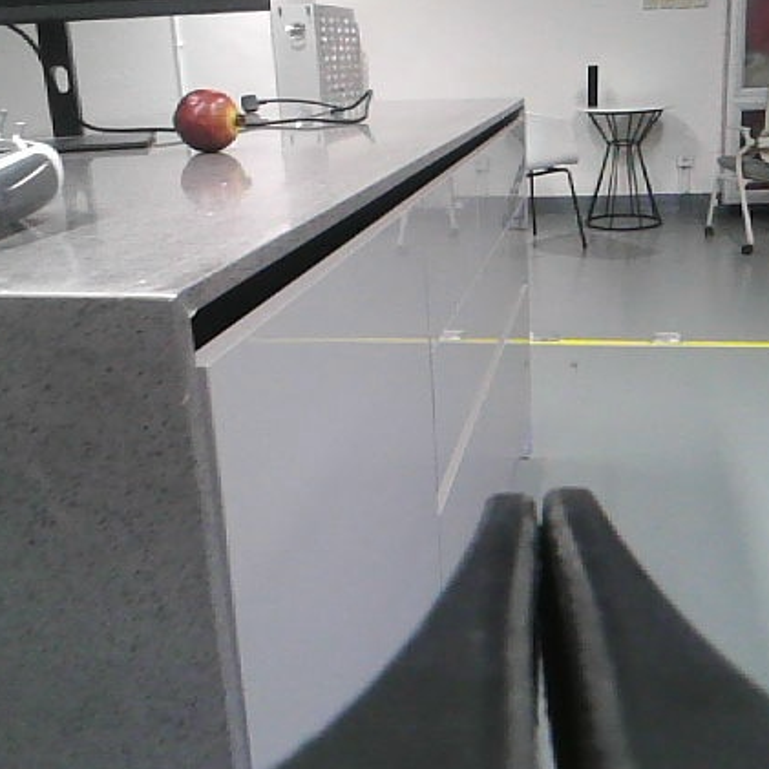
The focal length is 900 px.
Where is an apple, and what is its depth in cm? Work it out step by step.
Pixel: (209, 121)
Opposite edges: (185, 141), (229, 97)
Span in pixels = √((229 − 185)² + (141 − 97)²) = 62 px
Actual span ≈ 8.2 cm
Depth = focal length × actual span ÷ span in pixels = 900 × 8.2 ÷ 62 = 119.0 cm
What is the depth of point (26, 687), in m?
0.591
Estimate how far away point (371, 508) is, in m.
0.884
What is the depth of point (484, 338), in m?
1.667
